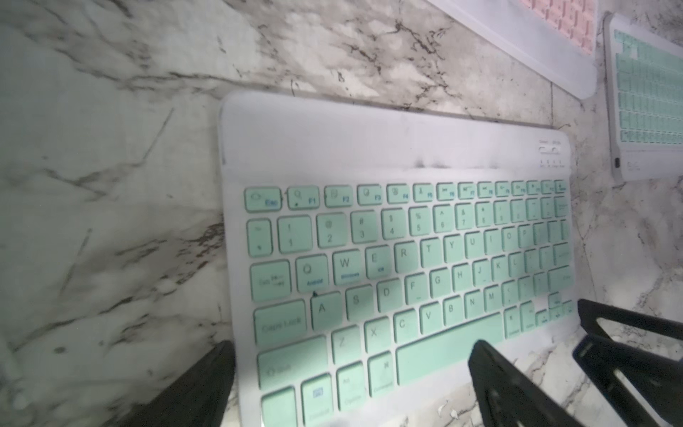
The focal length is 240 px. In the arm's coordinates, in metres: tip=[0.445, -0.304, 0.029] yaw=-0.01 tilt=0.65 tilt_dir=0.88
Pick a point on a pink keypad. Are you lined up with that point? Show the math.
Pink keypad: pixel (554, 33)
Spot straight below the gripper: (338, 340)
Offset right in the picture ≈ 0.179 m
Offset up in the picture ≈ 0.183 m
Picture right, in the arm's axes = (cos(yaw), sin(yaw)) = (cos(-0.01), sin(-0.01)) = (1.000, -0.010)
Picture up, in the arm's axes = (-sin(yaw), cos(yaw)) = (0.010, 1.000)
Move = offset right × picture right + offset up × picture up = 0.179 × (1.000, -0.010) + 0.183 × (0.010, 1.000) = (0.181, 0.181) m
New position = tip + move = (0.445, -0.304) + (0.181, 0.181) = (0.626, -0.123) m
Distance to move = √(0.181² + 0.181²) = 0.256 m
Lined up (within 0.02 m)? 0.256 ≥ 0.02, so no
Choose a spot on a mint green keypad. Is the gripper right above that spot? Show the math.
Mint green keypad: pixel (402, 259)
Spot straight below the gripper: (338, 340)
Offset right in the picture ≈ 0.035 m
Offset up in the picture ≈ 0.030 m
Picture right, in the arm's axes = (cos(yaw), sin(yaw)) = (cos(-0.01), sin(-0.01)) = (1.000, -0.010)
Picture up, in the arm's axes = (-sin(yaw), cos(yaw)) = (0.010, 1.000)
Move = offset right × picture right + offset up × picture up = 0.035 × (1.000, -0.010) + 0.030 × (0.010, 1.000) = (0.035, 0.030) m
New position = tip + move = (0.445, -0.304) + (0.035, 0.030) = (0.480, -0.274) m
Distance to move = √(0.035² + 0.030²) = 0.046 m
Lined up (within 0.02 m)? 0.046 ≥ 0.02, so no
